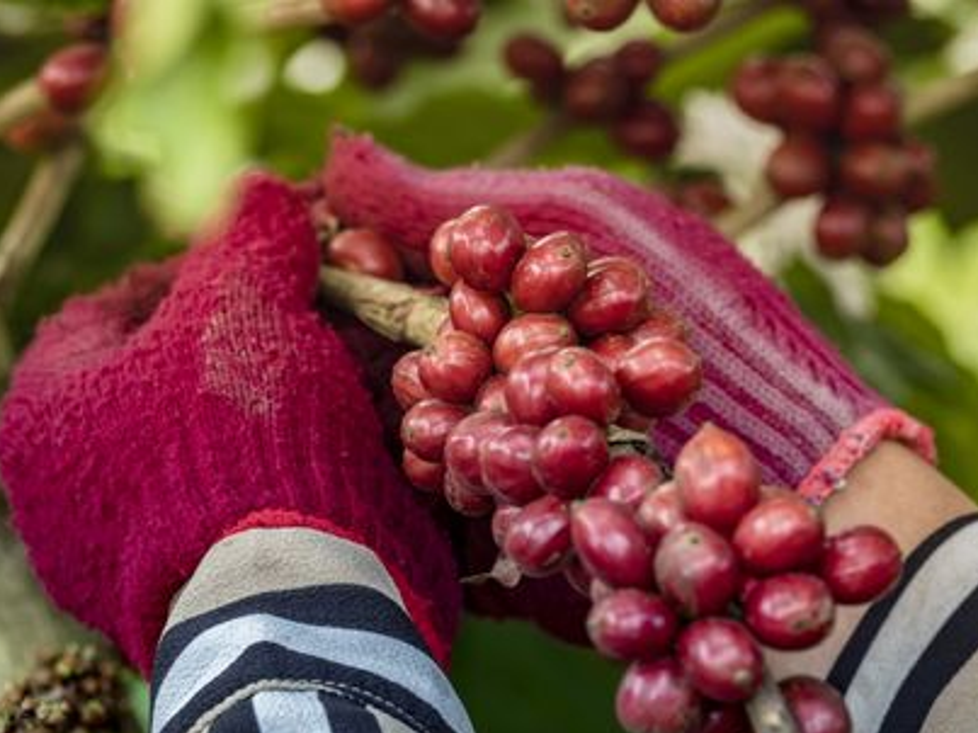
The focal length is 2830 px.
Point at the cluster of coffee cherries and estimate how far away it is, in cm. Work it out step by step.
Pixel: (537, 382)
Edges: (522, 571), (547, 236)
Span in the image = √((547 - 522)² + (571 - 236)²) = 336 px
Real span ≈ 4.9 cm
Depth = focal length · real span / span in the image = 2830 · 4.9 / 336 = 41.3 cm
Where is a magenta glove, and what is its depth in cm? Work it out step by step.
Pixel: (687, 282)
Edges: (338, 137), (930, 457)
Span in the image = √((930 - 338)² + (457 - 137)²) = 673 px
Real span ≈ 11.3 cm
Depth = focal length · real span / span in the image = 2830 · 11.3 / 673 = 47.5 cm
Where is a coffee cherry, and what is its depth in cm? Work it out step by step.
Pixel: (717, 476)
Edges: (707, 423), (724, 530)
Span in the image = √((724 - 707)² + (530 - 423)²) = 108 px
Real span ≈ 1.4 cm
Depth = focal length · real span / span in the image = 2830 · 1.4 / 108 = 36.7 cm
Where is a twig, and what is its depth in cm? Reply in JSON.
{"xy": [30, 222], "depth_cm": 61.4}
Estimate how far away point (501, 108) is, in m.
0.769
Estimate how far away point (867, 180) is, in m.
0.627
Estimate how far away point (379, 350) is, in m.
0.483
